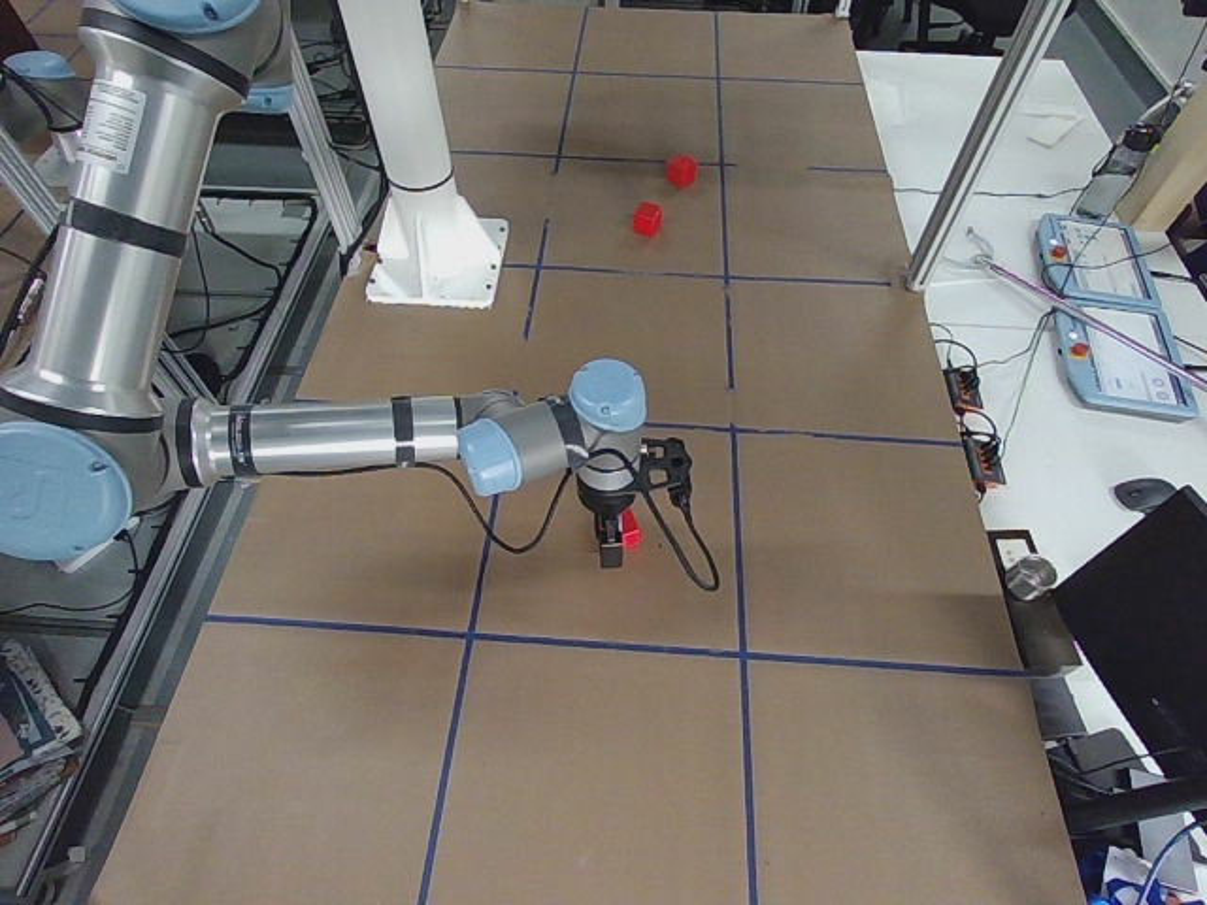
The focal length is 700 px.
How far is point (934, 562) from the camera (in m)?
1.091
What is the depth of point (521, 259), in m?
1.501
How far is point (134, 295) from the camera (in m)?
0.554
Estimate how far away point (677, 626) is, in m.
1.031
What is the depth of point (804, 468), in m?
1.193
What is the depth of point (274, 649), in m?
1.012
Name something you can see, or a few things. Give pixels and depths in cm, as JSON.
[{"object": "red block", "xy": [647, 217], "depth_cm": 151.8}, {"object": "metal cup", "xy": [1028, 577], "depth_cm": 108.6}, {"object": "red block far left side", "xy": [681, 168], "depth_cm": 162.0}, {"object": "white central pedestal column", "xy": [432, 249], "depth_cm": 137.4}, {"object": "black computer mouse", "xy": [1141, 494], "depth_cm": 125.7}, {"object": "reacher grabber stick", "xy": [985, 259], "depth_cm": 164.5}]
